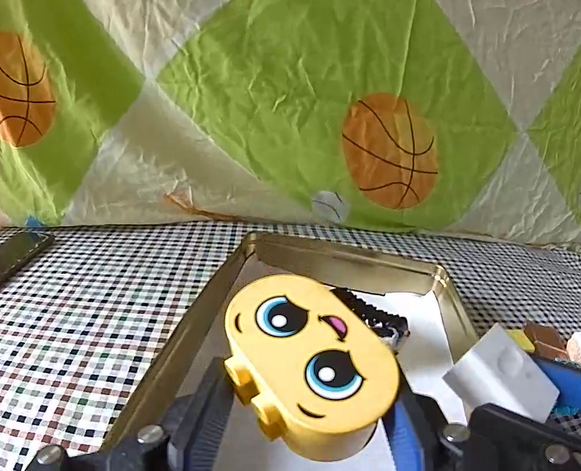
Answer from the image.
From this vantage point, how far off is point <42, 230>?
It's roughly 41.3 centimetres from the lens.
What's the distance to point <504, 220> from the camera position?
It's 54.1 centimetres away.
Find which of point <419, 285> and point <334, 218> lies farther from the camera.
Point <334, 218> sits farther back.
